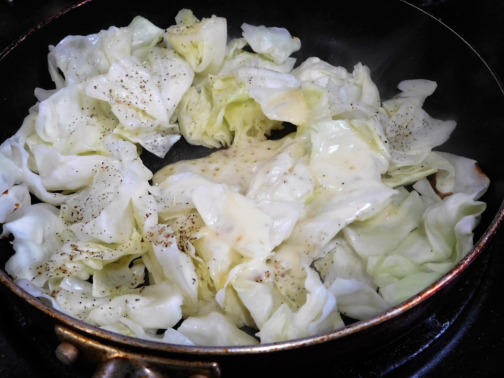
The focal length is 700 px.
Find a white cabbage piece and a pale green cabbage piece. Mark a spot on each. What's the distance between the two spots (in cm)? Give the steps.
White cabbage piece: at (100, 50), depth ~ 42.8 cm
Pale green cabbage piece: at (271, 42), depth ~ 44.9 cm
Offset in the image plane ~ 10.5 cm
Depth offset = 44.9 - 42.8 = 2.1 cm
Distance = sqrt(offset in the image plane**2 + depth offset**2) = sqrt(10.5**2 + 2.1**2) = 10.7 cm
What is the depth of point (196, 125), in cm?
42.9
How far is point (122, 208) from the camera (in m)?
0.37
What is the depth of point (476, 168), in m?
0.38
